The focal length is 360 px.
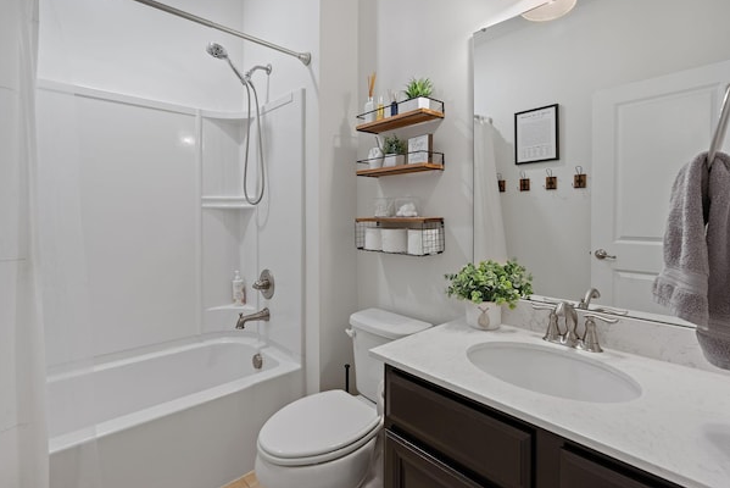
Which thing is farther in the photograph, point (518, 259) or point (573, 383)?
point (518, 259)

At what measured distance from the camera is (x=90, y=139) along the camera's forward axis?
6.46ft

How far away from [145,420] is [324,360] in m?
0.82

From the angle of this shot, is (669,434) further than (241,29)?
No

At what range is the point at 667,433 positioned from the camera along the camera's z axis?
72 cm

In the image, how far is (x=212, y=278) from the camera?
2.47 metres

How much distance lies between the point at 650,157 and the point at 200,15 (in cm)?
270

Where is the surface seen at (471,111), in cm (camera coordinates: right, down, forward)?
(44, -55, 150)

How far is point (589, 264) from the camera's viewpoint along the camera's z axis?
1.23m

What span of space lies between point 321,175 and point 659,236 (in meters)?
1.39

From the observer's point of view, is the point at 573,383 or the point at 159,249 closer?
the point at 573,383

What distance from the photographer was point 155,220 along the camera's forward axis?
2215mm

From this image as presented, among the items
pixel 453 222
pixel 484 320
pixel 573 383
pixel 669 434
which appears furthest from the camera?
pixel 453 222

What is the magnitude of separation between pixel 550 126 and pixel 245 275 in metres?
2.09

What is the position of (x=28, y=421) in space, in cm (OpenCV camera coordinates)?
(-102, 54, 106)

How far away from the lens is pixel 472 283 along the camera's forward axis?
135 centimetres

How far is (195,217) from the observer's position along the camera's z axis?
2383 mm

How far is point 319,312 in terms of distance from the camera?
186 cm

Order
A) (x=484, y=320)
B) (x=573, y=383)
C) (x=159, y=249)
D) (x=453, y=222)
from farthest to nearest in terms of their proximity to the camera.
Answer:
(x=159, y=249), (x=453, y=222), (x=484, y=320), (x=573, y=383)

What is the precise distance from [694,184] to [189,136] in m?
2.50

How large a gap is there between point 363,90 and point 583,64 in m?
1.09

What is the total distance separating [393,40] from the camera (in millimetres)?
1804

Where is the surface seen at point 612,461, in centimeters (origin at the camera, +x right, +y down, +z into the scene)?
(47, 41, 69)
